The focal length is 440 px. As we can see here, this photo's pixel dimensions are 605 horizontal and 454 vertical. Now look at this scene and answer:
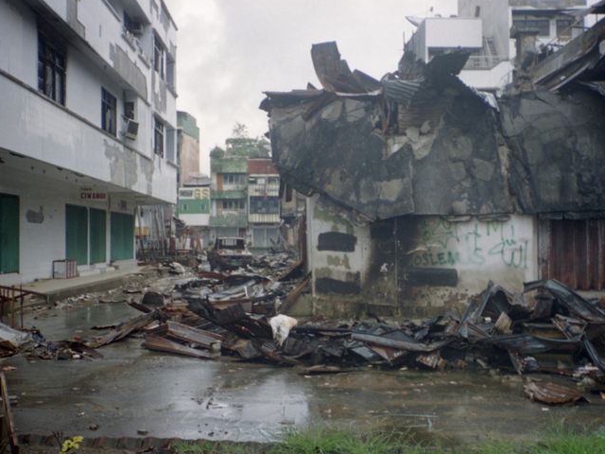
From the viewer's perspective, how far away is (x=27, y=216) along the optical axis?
1306 cm

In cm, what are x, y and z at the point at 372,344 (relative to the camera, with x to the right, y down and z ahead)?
(104, 174, 640)

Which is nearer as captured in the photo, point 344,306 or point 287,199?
point 344,306

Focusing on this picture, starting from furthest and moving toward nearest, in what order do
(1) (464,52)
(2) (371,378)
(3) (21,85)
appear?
(3) (21,85), (1) (464,52), (2) (371,378)

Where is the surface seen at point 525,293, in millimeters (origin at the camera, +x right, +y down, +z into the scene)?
(3884, 1162, 7460)

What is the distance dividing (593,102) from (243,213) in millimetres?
42015

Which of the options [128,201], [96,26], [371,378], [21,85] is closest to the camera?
[371,378]

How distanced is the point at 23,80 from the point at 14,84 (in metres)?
1.01

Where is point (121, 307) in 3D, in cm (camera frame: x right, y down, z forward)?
(-486, 218, 1189)

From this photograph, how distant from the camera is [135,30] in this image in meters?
18.8

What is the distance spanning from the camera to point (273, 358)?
640 centimetres

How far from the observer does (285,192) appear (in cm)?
1081

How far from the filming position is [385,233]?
842 centimetres

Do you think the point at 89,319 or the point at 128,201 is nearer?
the point at 89,319

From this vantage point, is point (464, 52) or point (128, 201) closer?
point (464, 52)

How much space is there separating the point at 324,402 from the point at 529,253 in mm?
5510

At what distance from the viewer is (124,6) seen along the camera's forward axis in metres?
17.6

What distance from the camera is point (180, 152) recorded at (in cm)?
4946

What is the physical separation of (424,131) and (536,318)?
395 cm

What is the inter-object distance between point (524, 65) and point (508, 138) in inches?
340

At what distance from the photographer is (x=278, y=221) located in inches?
1893

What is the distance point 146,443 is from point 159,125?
1910 cm

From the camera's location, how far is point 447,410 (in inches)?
183
